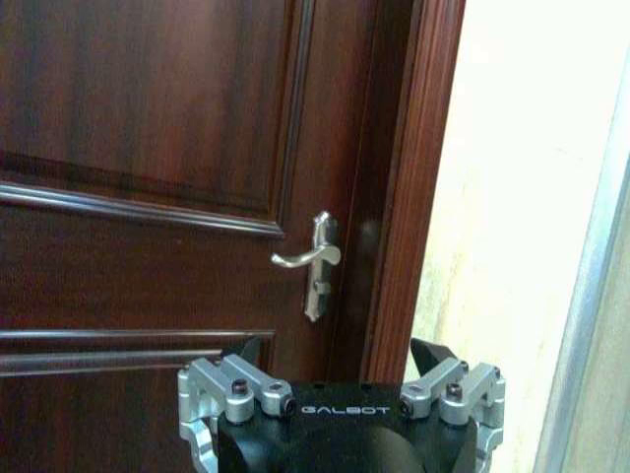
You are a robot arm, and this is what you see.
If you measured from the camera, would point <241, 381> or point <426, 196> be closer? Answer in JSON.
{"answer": "point <241, 381>"}
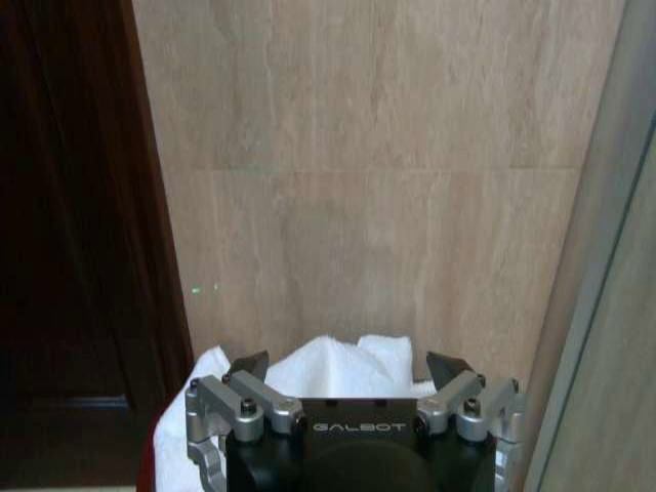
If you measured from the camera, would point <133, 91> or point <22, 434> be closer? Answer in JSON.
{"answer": "point <133, 91>"}
